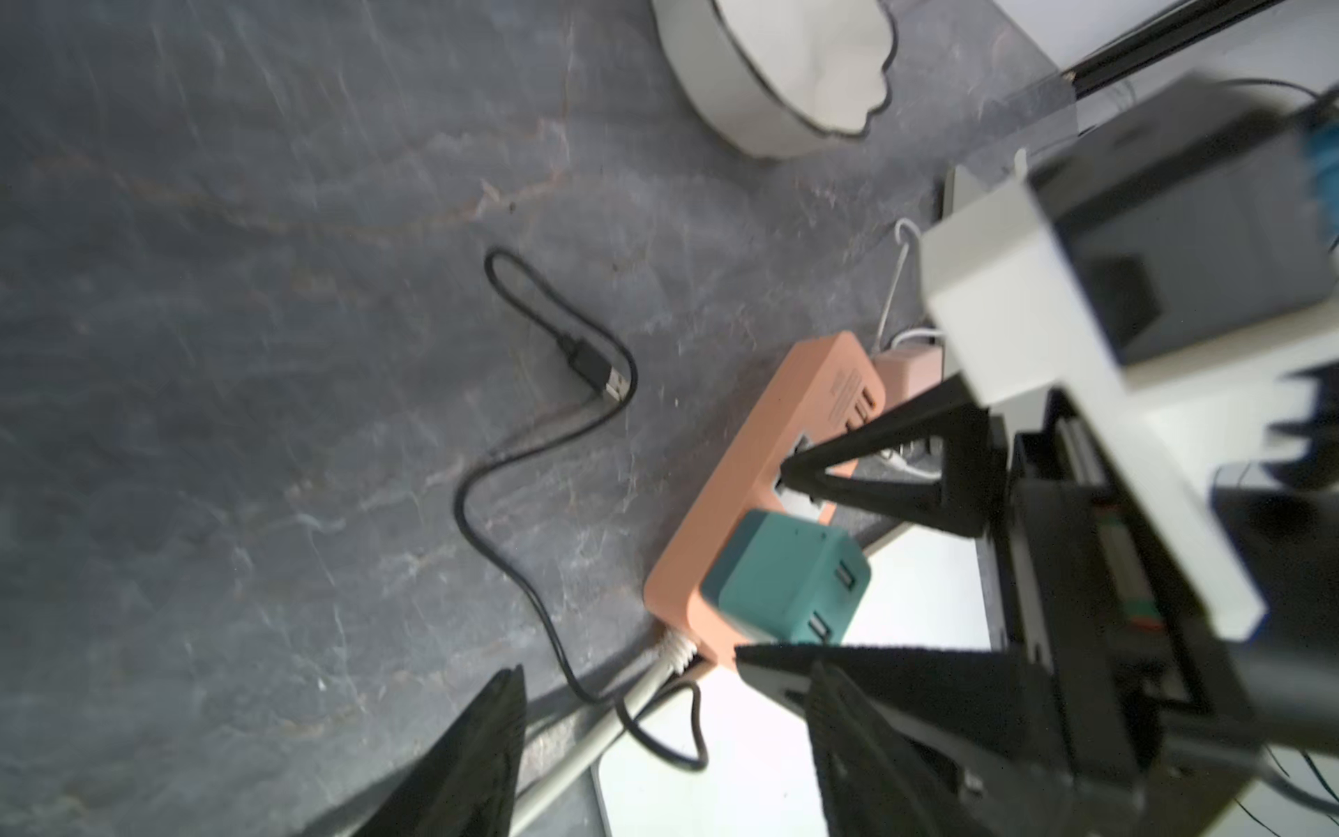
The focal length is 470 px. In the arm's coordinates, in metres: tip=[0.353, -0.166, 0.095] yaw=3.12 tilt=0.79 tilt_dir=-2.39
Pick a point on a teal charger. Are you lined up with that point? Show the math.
Teal charger: pixel (785, 575)
Where the gripper would land if it went straight down: (517, 585)
Offset right in the picture ≈ 0.067 m
Offset up in the picture ≈ 0.006 m
Picture right, in the arm's axes = (cos(yaw), sin(yaw)) = (cos(3.12), sin(3.12)) = (-1.000, 0.022)
Picture up, in the arm's axes = (-sin(yaw), cos(yaw)) = (-0.022, -1.000)
Move = offset right * picture right + offset up * picture up = 0.067 * (-1.000, 0.022) + 0.006 * (-0.022, -1.000) = (-0.067, -0.005) m
New position = tip + move = (0.353, -0.166) + (-0.067, -0.005) = (0.286, -0.171) m
Length of the move = sqrt((-0.067)^2 + (-0.005)^2) = 0.067 m
Lined up (within 0.02 m)? 0.067 >= 0.02, so no
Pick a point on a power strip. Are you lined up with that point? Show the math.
Power strip: pixel (738, 499)
Where the gripper would land if it went straight down: (517, 585)
Offset right in the picture ≈ 0.082 m
Offset up in the picture ≈ 0.026 m
Picture right, in the arm's axes = (cos(yaw), sin(yaw)) = (cos(3.12), sin(3.12)) = (-1.000, 0.022)
Picture up, in the arm's axes = (-sin(yaw), cos(yaw)) = (-0.022, -1.000)
Move = offset right * picture right + offset up * picture up = 0.082 * (-1.000, 0.022) + 0.026 * (-0.022, -1.000) = (-0.083, -0.024) m
New position = tip + move = (0.353, -0.166) + (-0.083, -0.024) = (0.270, -0.190) m
Length of the move = sqrt((-0.083)^2 + (-0.024)^2) = 0.086 m
Lined up (within 0.02 m)? 0.086 >= 0.02, so no
